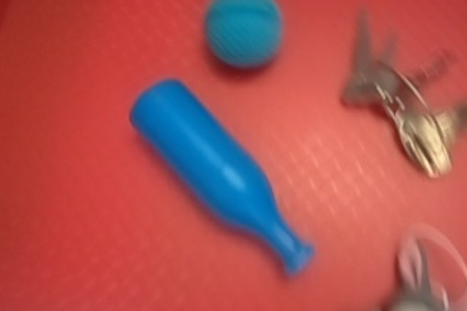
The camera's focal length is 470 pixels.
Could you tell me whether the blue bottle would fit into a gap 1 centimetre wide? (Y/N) N.
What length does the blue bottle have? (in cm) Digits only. 10.9
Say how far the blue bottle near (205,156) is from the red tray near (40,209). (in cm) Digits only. 9.5
